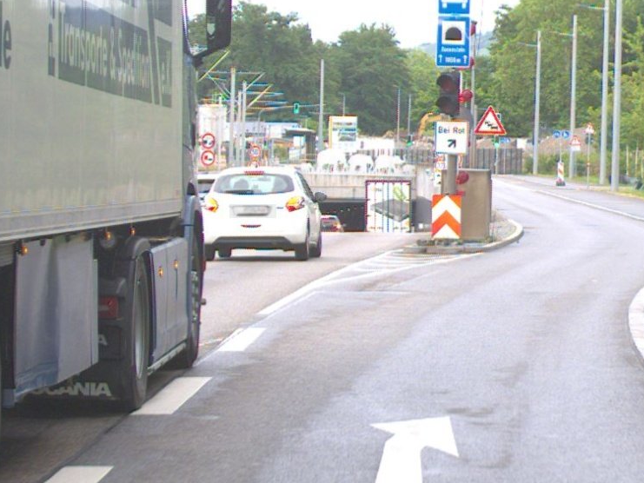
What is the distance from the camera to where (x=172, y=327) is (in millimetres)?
18156

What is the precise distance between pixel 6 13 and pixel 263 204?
110 ft

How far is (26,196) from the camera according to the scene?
477 inches

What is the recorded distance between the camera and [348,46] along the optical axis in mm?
52310

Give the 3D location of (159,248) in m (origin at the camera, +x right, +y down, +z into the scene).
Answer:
(-0.96, 0.04, 17.63)

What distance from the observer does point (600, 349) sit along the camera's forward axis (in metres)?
23.4

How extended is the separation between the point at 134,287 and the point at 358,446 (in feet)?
6.26

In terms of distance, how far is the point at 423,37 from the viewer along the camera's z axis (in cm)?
5217

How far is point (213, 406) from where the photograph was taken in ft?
59.0

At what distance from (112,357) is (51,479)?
109 inches

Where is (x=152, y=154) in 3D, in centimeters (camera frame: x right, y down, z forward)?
(-94, -48, 1665)

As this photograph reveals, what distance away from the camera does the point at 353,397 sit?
18.8 metres

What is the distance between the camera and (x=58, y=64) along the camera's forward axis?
13.0 meters

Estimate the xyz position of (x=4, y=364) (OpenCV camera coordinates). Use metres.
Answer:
(-1.29, 0.50, 12.23)

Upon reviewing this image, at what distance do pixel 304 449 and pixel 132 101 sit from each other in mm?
2047

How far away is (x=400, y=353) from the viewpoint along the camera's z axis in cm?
2309

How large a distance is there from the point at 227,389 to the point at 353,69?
32.9 m

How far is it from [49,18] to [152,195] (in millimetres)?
4039
